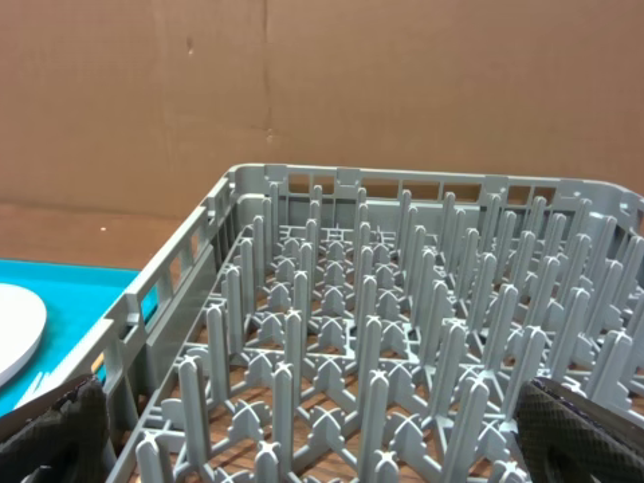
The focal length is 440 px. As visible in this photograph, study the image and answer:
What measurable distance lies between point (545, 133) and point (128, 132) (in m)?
0.56

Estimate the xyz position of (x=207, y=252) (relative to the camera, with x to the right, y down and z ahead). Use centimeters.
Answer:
(-11.2, 1.1, 42.3)

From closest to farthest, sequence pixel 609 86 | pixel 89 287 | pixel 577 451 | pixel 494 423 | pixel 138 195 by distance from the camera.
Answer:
pixel 577 451 < pixel 494 423 < pixel 89 287 < pixel 609 86 < pixel 138 195

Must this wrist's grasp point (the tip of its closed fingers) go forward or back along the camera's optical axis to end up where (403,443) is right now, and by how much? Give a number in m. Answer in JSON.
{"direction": "forward", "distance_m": 0.182}

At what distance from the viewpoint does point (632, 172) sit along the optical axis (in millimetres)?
550

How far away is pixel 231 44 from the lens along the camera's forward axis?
539 mm

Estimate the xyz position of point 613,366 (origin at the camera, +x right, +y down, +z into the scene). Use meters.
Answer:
(0.204, 0.088, 0.308)

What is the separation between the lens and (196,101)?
575 mm

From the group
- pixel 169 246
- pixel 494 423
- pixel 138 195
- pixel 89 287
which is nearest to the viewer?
pixel 494 423

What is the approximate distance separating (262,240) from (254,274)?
3.49 inches

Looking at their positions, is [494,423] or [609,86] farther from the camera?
[609,86]

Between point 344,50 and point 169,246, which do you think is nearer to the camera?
point 169,246

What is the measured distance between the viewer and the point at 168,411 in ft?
0.94

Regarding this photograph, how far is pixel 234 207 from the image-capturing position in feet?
1.72

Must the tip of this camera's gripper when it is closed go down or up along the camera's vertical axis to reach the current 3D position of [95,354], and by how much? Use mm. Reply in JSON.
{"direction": "down", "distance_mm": 27}

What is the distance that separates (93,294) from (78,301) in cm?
1.6

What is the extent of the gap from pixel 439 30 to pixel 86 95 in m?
0.47

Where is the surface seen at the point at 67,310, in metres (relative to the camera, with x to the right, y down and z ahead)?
(-0.254, 0.069, 0.427)

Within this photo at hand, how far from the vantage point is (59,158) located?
0.64 m

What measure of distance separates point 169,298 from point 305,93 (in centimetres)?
33.5

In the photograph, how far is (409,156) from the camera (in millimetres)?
575

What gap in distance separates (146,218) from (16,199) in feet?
0.77

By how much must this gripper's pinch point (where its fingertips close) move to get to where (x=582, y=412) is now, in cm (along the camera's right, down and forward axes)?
(4.8, -0.5, -1.9)

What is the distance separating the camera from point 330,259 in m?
0.52

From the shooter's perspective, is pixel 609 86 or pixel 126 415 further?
pixel 609 86

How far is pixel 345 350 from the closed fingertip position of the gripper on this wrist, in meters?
0.28

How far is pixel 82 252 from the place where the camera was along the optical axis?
1.793 feet
